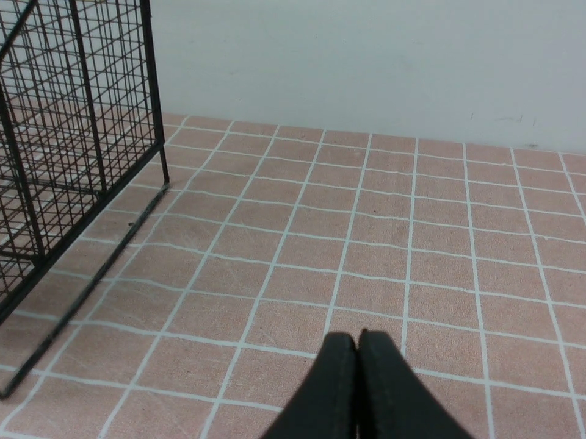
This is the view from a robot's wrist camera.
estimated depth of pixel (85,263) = 42.2 cm
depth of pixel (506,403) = 30.9 cm
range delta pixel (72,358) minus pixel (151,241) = -9.5 cm
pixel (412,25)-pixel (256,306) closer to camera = Pixel (256,306)
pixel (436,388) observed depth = 32.0 cm
